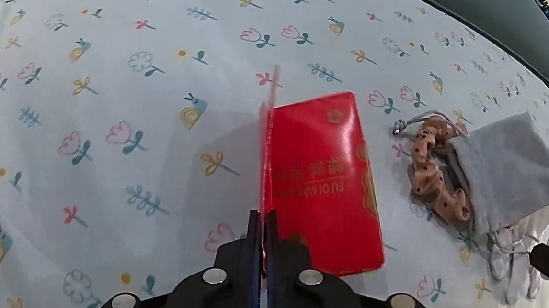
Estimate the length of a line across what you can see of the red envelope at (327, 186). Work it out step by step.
Actual size: about 5.0 cm
Opposite edges: (263, 198), (372, 179)
Size in pixels = sqrt((372 - 263)^2 + (198 - 179)^2) = 111 px
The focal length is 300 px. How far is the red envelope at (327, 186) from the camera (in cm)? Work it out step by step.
Distance = focal length * actual size / size in pixels = 300 * 5.0 / 111 = 13.5 cm
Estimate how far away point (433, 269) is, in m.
0.143
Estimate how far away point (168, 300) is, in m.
0.066
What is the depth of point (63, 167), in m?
0.131
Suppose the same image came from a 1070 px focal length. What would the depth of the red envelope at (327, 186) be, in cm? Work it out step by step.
Distance = focal length * actual size / size in pixels = 1070 * 5.0 / 111 = 48.2 cm
